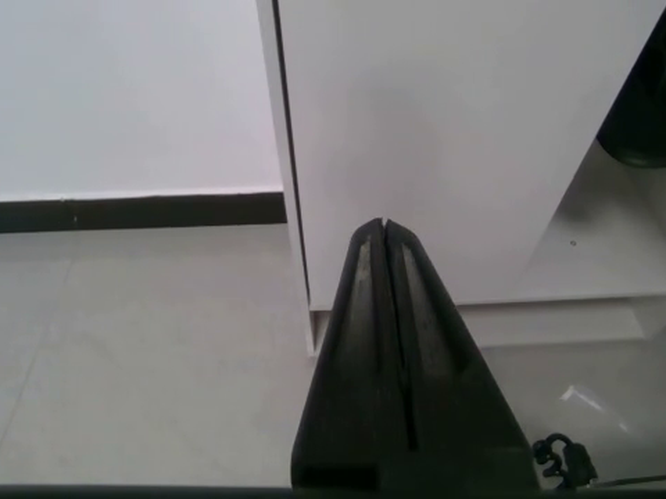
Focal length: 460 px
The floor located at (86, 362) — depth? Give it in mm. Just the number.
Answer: 524
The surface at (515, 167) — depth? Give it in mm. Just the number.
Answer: 299
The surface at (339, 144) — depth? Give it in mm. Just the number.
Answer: 279
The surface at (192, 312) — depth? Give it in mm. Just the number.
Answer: 557
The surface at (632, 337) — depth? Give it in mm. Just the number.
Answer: 530
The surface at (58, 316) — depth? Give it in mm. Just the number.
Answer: 557
